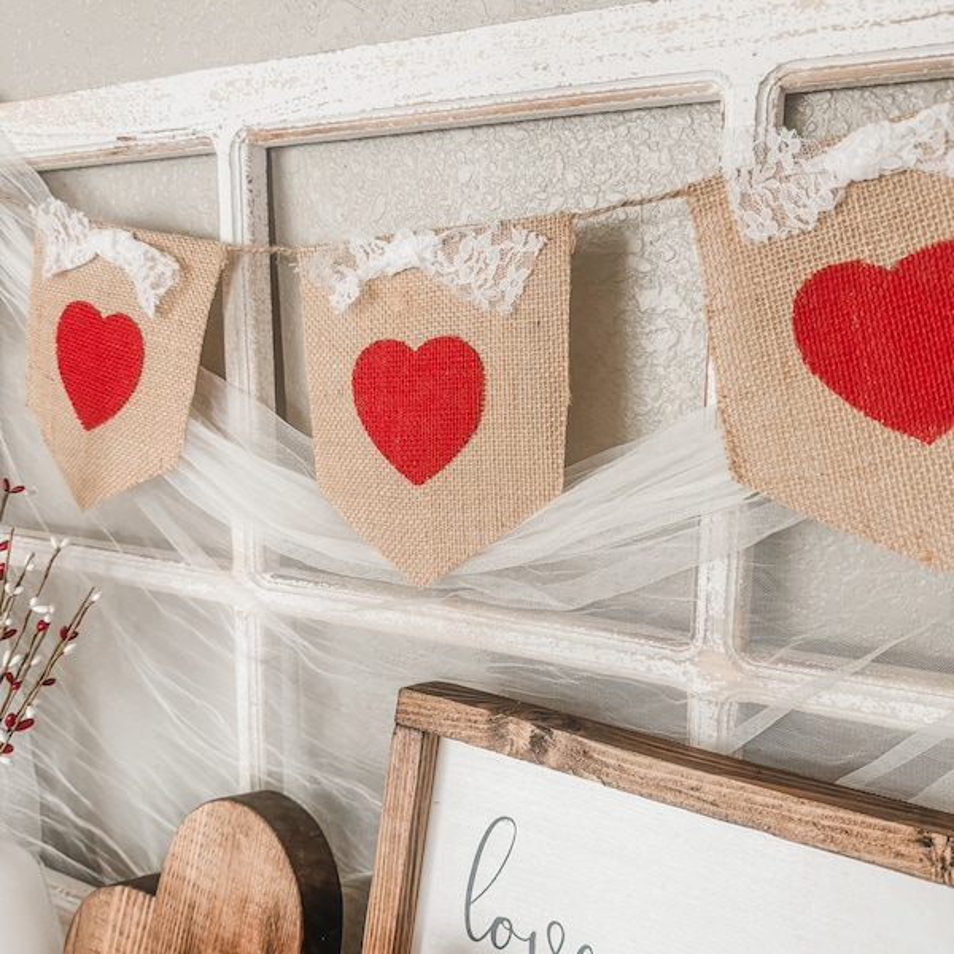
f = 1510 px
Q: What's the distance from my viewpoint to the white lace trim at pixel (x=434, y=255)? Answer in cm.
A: 85 cm
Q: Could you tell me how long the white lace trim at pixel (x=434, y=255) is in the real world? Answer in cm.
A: 13 cm
